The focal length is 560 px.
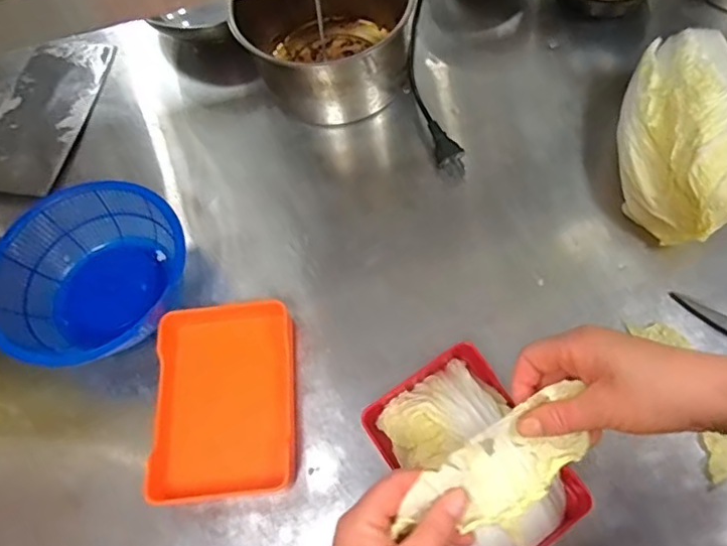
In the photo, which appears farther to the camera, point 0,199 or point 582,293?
point 0,199

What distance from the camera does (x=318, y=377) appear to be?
1.740 ft

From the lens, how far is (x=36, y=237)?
577 millimetres

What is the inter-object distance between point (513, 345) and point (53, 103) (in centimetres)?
60.6

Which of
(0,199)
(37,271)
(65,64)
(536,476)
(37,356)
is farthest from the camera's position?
(65,64)

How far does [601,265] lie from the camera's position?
0.54 m

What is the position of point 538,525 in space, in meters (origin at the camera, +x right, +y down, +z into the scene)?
(0.134, 0.193, 0.426)

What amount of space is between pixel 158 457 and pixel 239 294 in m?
0.17

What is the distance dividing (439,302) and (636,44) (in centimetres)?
45.1

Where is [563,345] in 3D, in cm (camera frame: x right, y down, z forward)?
(12.9, 4.6, 35.5)

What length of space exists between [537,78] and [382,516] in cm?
51.4

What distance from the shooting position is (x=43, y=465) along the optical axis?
1.722 ft

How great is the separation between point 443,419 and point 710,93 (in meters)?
0.38

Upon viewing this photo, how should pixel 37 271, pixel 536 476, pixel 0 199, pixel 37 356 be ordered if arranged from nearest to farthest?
pixel 536 476
pixel 37 356
pixel 37 271
pixel 0 199

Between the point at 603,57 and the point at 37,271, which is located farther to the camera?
the point at 603,57

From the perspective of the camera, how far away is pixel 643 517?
453mm

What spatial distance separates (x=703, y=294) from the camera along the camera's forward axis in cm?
52.0

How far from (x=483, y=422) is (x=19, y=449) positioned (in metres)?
0.42

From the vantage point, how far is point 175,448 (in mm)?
493

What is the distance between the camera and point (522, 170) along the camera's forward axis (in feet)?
1.93

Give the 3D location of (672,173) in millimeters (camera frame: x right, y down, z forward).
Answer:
(288, -93, 507)

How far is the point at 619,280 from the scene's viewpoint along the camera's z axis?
1.750 ft

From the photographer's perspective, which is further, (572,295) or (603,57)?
(603,57)
